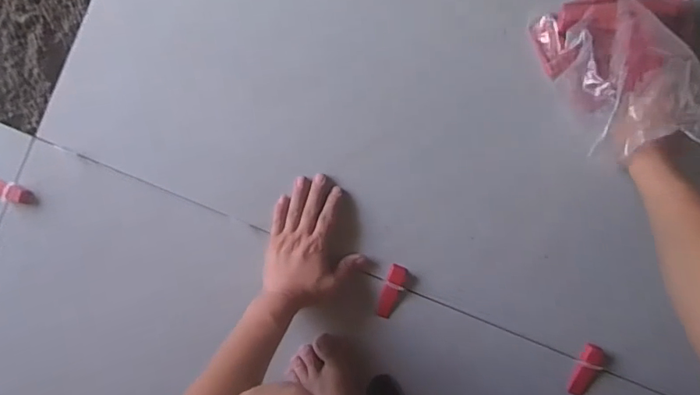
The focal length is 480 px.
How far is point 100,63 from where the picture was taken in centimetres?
69.0

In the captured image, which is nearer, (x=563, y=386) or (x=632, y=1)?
(x=632, y=1)

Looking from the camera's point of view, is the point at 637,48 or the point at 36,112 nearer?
the point at 637,48

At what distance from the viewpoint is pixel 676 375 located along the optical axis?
643mm

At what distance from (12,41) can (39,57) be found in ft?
0.15

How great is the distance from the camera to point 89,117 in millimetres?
685

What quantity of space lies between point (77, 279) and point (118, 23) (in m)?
0.38

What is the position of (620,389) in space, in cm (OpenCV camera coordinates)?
(37.8, 26.7, 66.4)

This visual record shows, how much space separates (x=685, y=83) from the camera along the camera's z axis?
54.5cm

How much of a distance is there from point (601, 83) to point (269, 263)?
1.562 feet

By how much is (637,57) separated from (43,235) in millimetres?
807

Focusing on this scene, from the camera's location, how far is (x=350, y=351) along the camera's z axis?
66.9 centimetres

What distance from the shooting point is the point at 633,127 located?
541mm

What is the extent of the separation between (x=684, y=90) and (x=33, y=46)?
84.0 cm

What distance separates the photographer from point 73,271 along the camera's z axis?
0.69m

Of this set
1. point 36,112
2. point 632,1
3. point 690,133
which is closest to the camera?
point 690,133

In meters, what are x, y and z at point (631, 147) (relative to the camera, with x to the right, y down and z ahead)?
(0.327, -0.058, 0.553)

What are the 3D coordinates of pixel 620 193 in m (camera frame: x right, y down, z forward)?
(0.371, -0.005, 0.654)

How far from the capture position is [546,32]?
0.64 m

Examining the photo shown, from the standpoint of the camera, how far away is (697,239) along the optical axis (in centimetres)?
45.5

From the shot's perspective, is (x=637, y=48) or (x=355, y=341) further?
(x=355, y=341)

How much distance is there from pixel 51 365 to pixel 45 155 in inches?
11.74

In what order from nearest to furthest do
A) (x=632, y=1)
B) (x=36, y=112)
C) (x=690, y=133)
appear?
(x=690, y=133) < (x=632, y=1) < (x=36, y=112)
